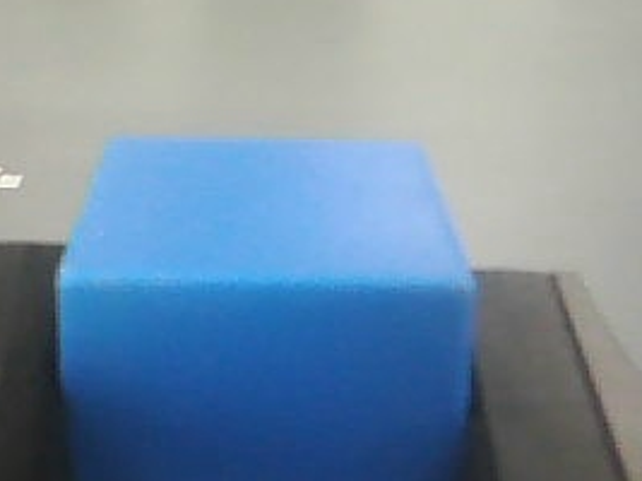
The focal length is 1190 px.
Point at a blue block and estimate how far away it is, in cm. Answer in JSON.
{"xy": [270, 297], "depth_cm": 8.9}
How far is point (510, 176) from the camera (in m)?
2.52
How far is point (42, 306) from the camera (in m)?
0.10
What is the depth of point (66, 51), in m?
3.29
